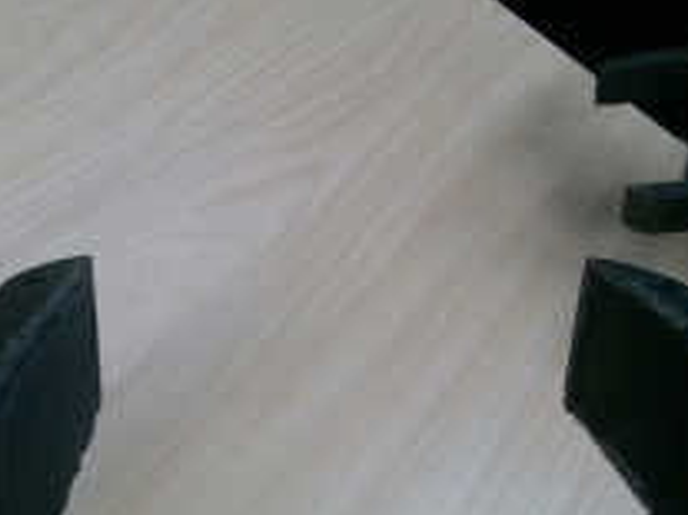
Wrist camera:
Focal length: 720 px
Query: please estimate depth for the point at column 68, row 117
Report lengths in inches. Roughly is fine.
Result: 11 inches
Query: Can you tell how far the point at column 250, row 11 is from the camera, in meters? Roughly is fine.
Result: 0.38 meters
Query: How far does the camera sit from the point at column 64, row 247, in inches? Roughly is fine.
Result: 10 inches
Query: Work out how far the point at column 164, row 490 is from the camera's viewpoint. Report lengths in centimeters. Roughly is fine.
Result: 23 centimeters
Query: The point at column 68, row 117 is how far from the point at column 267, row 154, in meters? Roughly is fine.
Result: 0.09 meters
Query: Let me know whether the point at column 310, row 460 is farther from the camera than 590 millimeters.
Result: no
